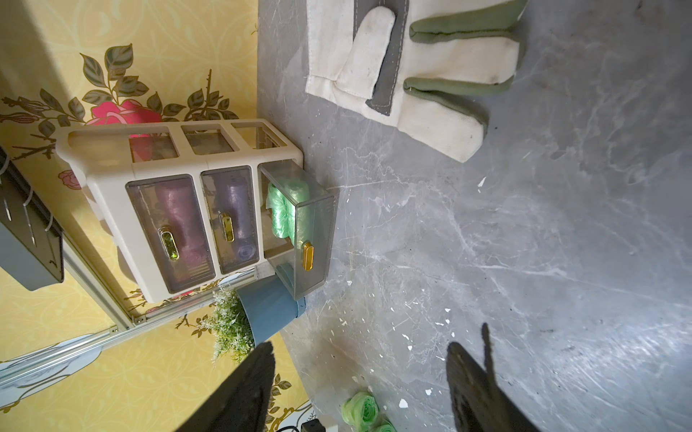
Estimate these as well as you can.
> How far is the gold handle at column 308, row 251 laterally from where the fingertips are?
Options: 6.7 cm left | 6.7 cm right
6.7 cm left
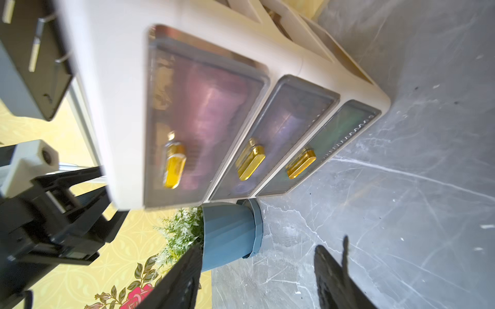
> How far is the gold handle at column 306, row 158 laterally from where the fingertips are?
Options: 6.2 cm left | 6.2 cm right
6.2 cm right
